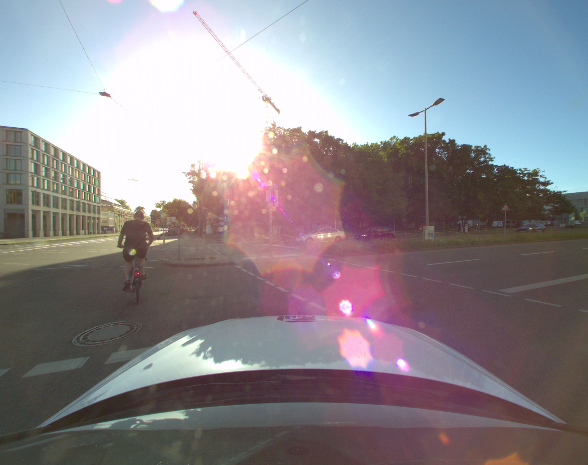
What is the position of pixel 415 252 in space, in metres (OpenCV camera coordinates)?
(6.05, 1.00, 11.80)

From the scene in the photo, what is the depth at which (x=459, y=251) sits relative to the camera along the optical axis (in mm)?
12087

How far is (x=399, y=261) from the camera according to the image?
369 inches

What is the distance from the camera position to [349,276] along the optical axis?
694 cm

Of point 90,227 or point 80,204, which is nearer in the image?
point 80,204

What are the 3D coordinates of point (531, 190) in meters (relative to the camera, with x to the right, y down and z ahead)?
(56.05, -9.78, 55.47)

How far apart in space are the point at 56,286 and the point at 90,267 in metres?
3.20

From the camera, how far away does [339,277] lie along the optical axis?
22.8 ft

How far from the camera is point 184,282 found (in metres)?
6.43

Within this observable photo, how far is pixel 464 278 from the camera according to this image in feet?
21.5

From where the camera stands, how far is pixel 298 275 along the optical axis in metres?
7.24

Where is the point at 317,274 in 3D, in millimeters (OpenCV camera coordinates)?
(721, 1269, 7340)

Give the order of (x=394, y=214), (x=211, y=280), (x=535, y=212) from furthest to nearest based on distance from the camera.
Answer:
(x=535, y=212) > (x=394, y=214) > (x=211, y=280)

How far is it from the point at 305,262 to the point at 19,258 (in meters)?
14.9

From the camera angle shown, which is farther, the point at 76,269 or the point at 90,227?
the point at 90,227

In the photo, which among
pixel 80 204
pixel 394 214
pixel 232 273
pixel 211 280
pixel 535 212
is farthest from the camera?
pixel 80 204

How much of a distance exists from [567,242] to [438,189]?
31.2 meters

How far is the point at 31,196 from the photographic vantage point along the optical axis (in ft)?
165

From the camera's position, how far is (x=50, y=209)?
186ft

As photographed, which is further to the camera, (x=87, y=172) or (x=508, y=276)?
(x=87, y=172)

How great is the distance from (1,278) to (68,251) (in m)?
11.9

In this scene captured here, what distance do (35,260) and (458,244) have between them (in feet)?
73.4

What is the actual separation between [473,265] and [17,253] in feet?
80.0
